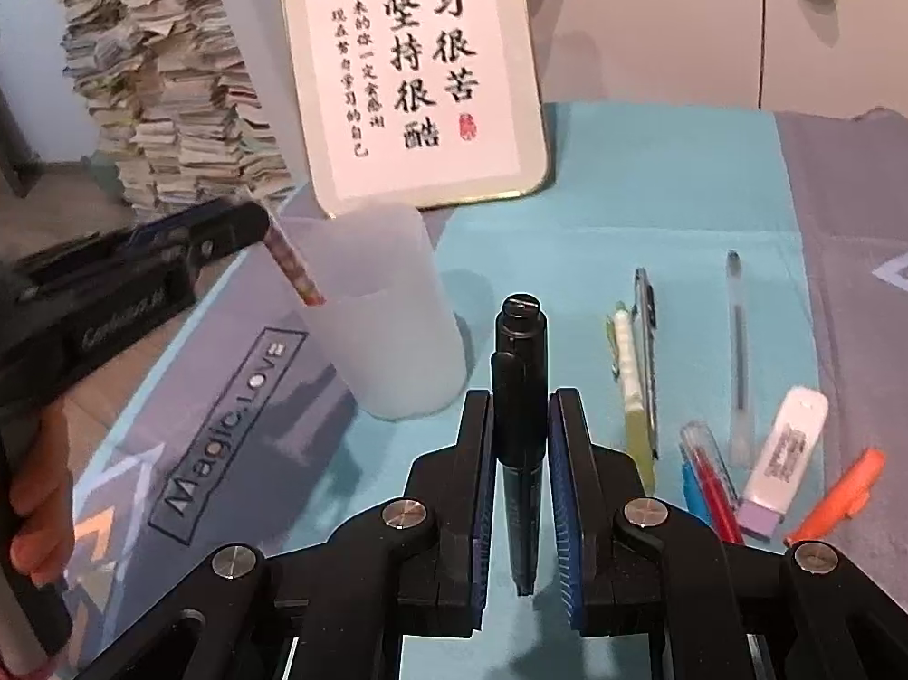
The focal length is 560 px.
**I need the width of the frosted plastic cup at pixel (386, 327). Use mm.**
66 millimetres

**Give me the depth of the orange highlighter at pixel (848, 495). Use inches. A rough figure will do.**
8 inches

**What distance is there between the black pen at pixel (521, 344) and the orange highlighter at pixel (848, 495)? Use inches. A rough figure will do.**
8 inches

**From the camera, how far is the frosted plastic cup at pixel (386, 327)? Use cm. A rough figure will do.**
25 centimetres

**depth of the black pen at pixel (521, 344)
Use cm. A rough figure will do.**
10 centimetres

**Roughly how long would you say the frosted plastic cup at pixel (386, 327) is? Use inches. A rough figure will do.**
4 inches

